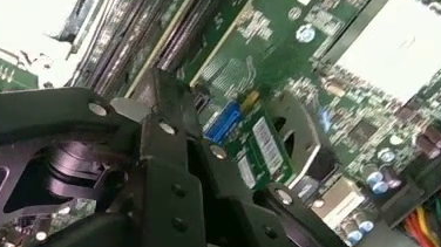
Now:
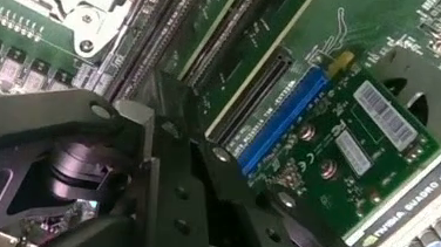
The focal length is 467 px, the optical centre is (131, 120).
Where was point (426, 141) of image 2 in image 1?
[286, 168]
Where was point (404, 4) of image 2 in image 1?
[298, 54]
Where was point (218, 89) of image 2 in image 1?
hidden
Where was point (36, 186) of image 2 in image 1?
on the gripper
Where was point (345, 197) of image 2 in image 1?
hidden
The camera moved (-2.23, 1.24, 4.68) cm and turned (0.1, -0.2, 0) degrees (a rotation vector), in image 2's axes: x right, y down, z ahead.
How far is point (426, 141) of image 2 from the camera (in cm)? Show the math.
In image 1: (286, 168)
Lens distortion: small
Without the rotation = (286, 168) rotated by (-0.1, 0.2, 0) degrees = (288, 169)
Disparity in x = 288 - 426 = -138 px
Pixels from centre = 288 - 131 = 157 px
Depth = (focal length × move right - pixels from centre × move ahead) / disparity = (467 × (-2.23) - 157 × 4.68) / (-138) = (-1041.41 - 734.76) / (-138) = -1776.17 / (-138) = 12.9 cm
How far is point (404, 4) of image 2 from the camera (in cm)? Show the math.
In image 1: (298, 54)
Lens distortion: small
Without the rotation = (298, 54) rotated by (-0.1, 0.2, 0) degrees = (300, 55)
Disparity in x = 300 - 404 = -104 px
Pixels from centre = 300 - 131 = 169 px
Depth = (focal length × move right - pixels from centre × move ahead) / disparity = (467 × (-2.23) - 169 × 4.68) / (-104) = (-1041.41 - 790.92) / (-104) = -1832.33 / (-104) = 17.6 cm
